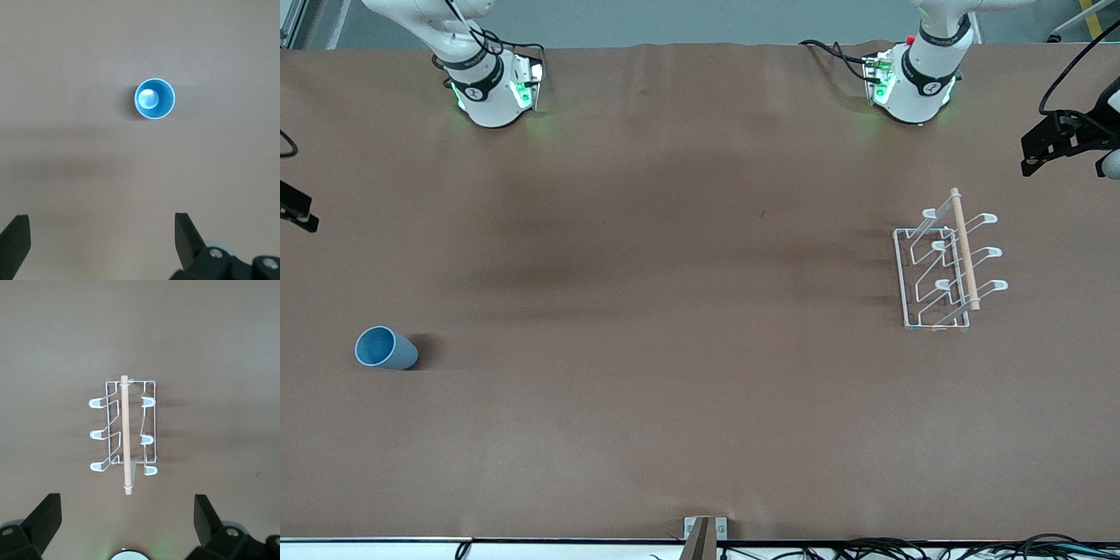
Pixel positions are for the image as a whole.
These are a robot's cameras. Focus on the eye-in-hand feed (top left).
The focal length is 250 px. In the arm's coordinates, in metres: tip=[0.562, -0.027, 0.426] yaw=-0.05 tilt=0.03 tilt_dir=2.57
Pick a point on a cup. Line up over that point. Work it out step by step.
Cup: at (154, 98)
Going straight down, the gripper lands at: (117, 134)
Gap right in the image ≈ 0.089 m
Gap up in the image ≈ 0.087 m
Image right, in the arm's axes = (cos(yaw), sin(yaw)) = (cos(-0.05), sin(-0.05)) = (0.999, -0.050)
Image up, in the arm's axes = (-sin(yaw), cos(yaw)) = (0.050, 0.999)
Move = gap right × image right + gap up × image up = 0.089 × (0.999, -0.050) + 0.087 × (0.050, 0.999) = (0.093, 0.082) m
Target = tip + move = (0.562, -0.027) + (0.093, 0.082) = (0.655, 0.055) m
Distance to move = √(0.093² + 0.082²) = 0.124 m
Lined up already (within 0.02 m)? 0.124 ≥ 0.02, so no
